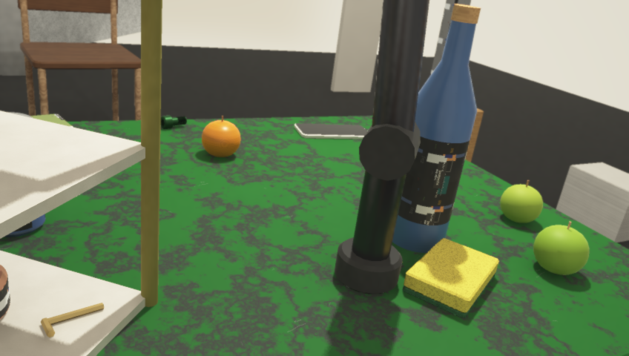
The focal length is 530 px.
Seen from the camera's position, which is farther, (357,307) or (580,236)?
(580,236)

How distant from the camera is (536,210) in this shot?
779 mm

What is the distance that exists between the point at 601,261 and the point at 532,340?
0.821 feet

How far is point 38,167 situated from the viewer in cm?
39.2

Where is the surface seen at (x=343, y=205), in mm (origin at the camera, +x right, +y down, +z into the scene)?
(42, 40, 788)

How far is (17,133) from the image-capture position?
44.8 centimetres

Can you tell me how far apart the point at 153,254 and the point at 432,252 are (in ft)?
1.057

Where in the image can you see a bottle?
[440,139]

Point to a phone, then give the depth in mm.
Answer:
[331,131], 1084 mm

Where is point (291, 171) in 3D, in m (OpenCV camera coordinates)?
(-0.037, -0.010, 0.883)

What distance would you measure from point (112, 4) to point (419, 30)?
2379 millimetres

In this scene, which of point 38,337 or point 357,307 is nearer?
point 38,337

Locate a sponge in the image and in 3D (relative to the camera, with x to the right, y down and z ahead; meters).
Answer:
(451, 277), at (0.152, 0.110, 0.592)

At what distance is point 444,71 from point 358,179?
1.011ft

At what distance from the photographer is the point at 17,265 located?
53.8cm

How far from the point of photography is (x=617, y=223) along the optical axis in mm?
2275

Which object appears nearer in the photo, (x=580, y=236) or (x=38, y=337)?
(x=38, y=337)

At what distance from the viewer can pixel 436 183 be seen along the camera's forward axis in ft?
2.125

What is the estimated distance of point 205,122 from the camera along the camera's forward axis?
3.500 feet

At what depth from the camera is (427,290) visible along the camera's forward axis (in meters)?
0.579

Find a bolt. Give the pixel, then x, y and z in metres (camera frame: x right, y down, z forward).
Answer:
(172, 122), at (-0.263, -0.104, 0.991)
